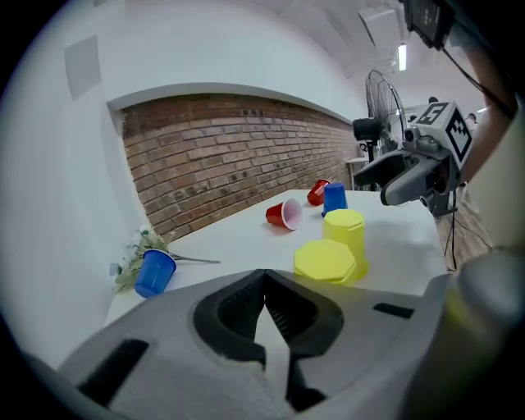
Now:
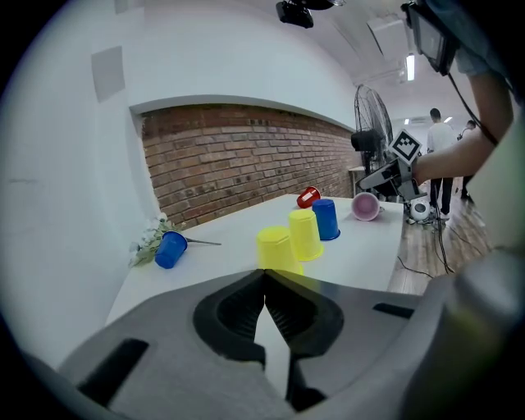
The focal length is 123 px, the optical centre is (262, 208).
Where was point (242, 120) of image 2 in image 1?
[234, 110]
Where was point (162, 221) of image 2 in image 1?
[145, 233]
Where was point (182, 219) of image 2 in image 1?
[173, 226]
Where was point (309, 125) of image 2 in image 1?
[305, 115]
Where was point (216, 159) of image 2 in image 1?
[206, 155]
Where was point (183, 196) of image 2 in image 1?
[172, 199]
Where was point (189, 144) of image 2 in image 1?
[176, 140]
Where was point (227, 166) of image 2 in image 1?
[220, 162]
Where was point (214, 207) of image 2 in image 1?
[209, 210]
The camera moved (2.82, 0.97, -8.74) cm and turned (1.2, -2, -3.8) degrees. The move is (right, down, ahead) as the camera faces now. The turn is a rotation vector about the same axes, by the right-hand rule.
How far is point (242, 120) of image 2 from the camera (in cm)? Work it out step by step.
Same point in image 1: (234, 110)
Lens distortion: too large to triangulate
Estimated depth ≈ 77.1 cm
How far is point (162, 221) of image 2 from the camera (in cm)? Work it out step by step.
Same point in image 1: (145, 233)
Lens distortion: too large to triangulate
Estimated depth ≈ 36.6 cm
